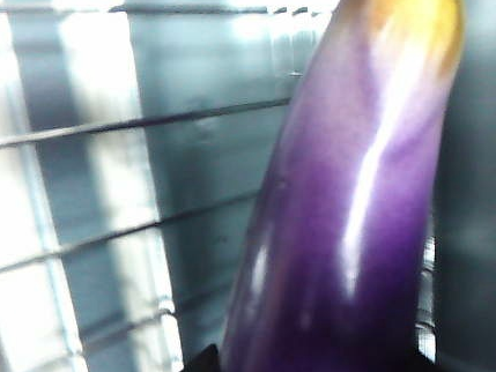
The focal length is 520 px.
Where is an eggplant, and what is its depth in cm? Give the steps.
Pixel: (340, 306)
Opposite edges: (251, 223), (423, 245)
Size in pixels = √((423 - 251)² + (245 - 223)²) = 173 px
Physical size ≈ 3.2 cm
Depth = focal length × physical size / size in pixels = 520 × 3.2 / 173 = 9.6 cm
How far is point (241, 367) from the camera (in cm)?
9.3
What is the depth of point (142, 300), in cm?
20.3
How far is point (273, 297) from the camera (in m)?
0.091
